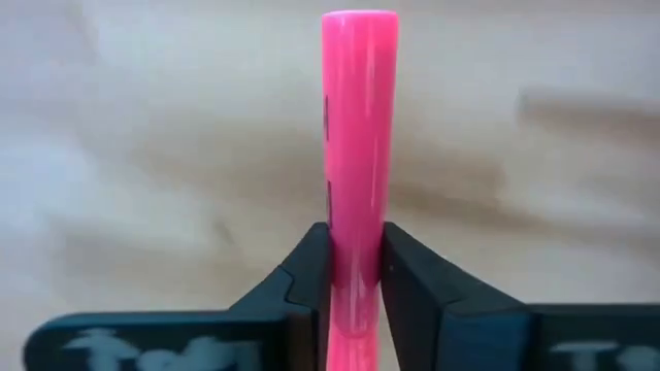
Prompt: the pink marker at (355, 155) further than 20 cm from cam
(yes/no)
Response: No.

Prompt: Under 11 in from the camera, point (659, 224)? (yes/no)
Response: Yes.

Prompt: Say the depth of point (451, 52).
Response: 13.3 cm.

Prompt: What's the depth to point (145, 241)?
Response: 16.9 cm.

